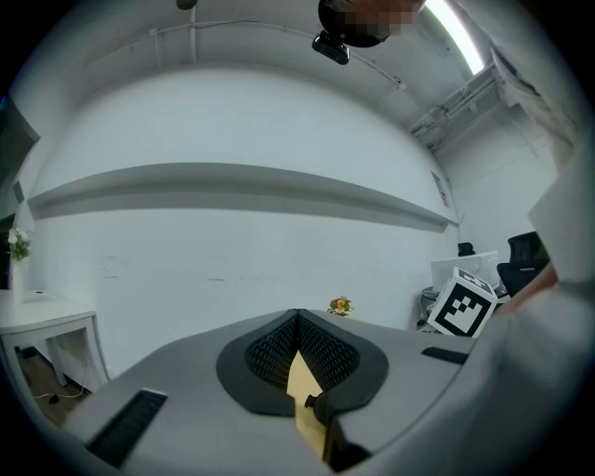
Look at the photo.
- What's the depth of pixel (188, 145) in this frame, in millimetres? Roughly is fine.
- approx. 481 mm
- Would you say pixel (264, 217) is behind pixel (415, 298), depth-wise, from the camera's view? (Y/N)
- N
- If you measured from the camera, would pixel (201, 260) or pixel (376, 267) be closer?
- pixel (201, 260)
- Between pixel (333, 178) and pixel (191, 275), what's closest to the camera?
- pixel (191, 275)
